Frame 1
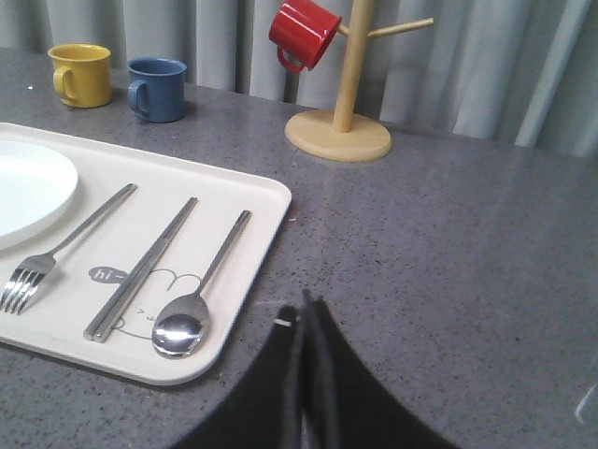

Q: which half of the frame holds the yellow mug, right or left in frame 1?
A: left
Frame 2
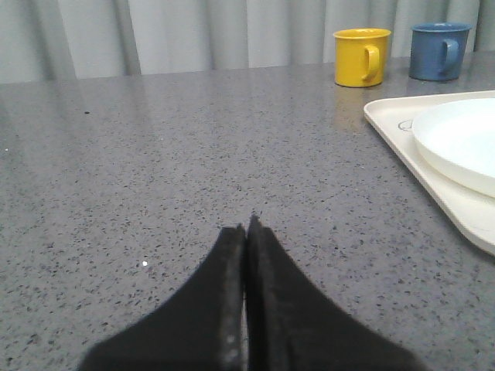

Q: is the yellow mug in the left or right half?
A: right
